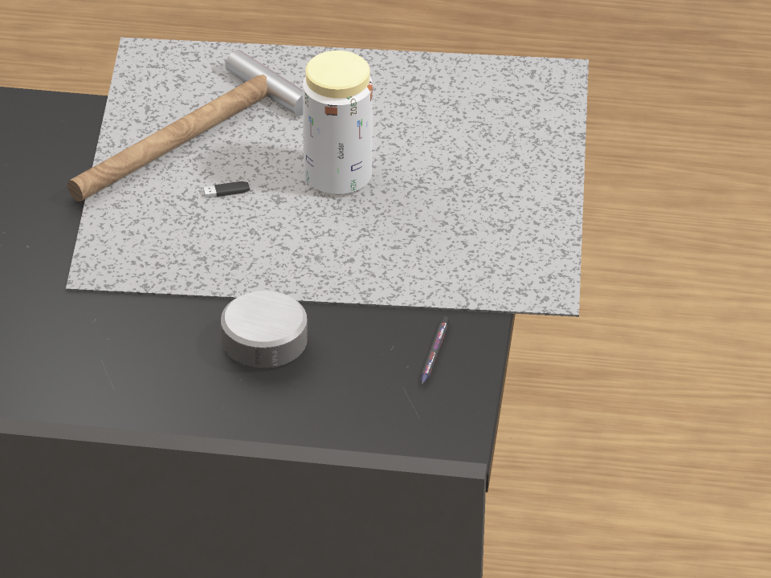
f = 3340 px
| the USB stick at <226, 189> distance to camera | 348 cm |
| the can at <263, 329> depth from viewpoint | 327 cm |
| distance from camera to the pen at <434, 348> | 329 cm |
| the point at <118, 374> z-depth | 327 cm |
